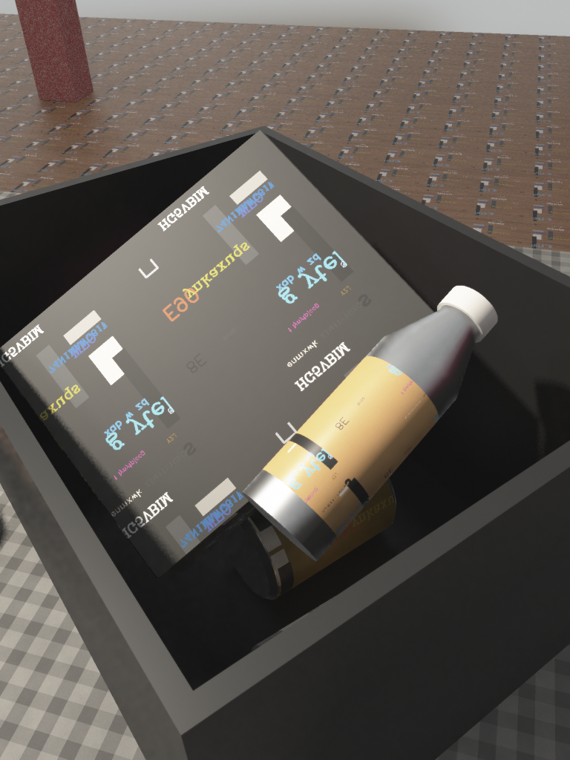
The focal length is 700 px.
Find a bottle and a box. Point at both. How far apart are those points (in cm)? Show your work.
Bottle: pixel (370, 424), depth ≈ 33.4 cm
Box: pixel (206, 349), depth ≈ 41.0 cm
Gap across the image ≈ 9.6 cm
Depth gap = 41.0 − 33.4 = 7.6 cm
Straight-line distance = √(gap across the image² + depth gap²) = √(9.6² + 7.6²) = 12.2 cm
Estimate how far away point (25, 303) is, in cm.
53.5
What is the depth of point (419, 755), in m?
0.38
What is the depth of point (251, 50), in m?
3.97
